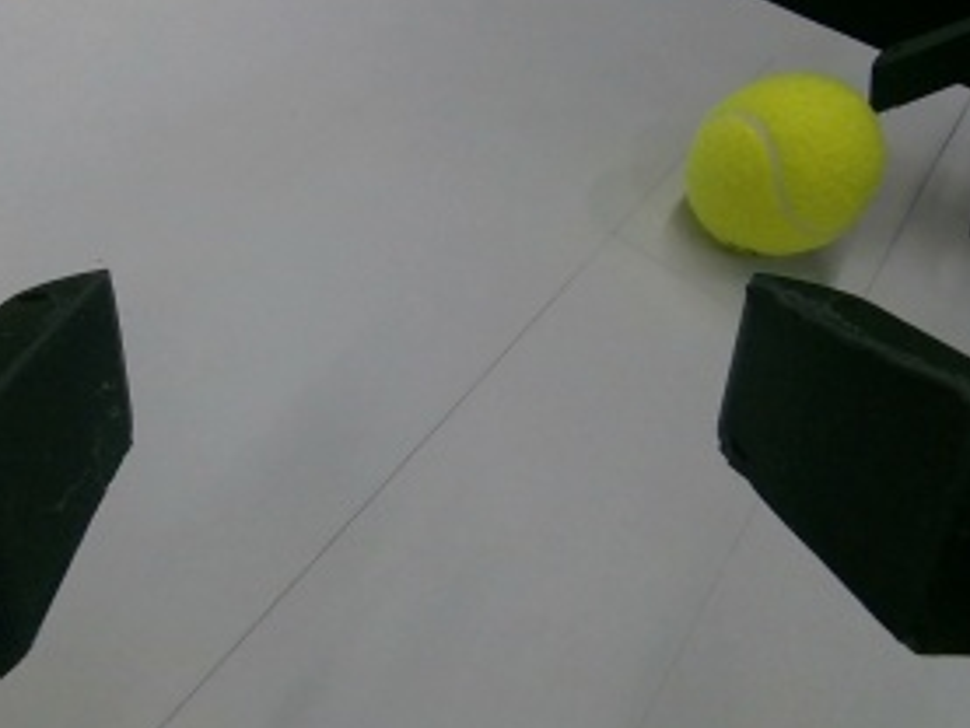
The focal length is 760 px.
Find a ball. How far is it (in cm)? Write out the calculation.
Pixel: (786, 162)
Endpoints: (784, 75), (784, 253)
Span in pixels = 253 - 75 = 178 px
Physical span ≈ 6.2 cm
Distance from the camera = focal length * physical span / span in pixels = 760 * 6.2 / 178 = 26.5 cm
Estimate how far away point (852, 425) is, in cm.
8.1
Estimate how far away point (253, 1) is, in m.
0.363
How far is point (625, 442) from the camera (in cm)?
24.5
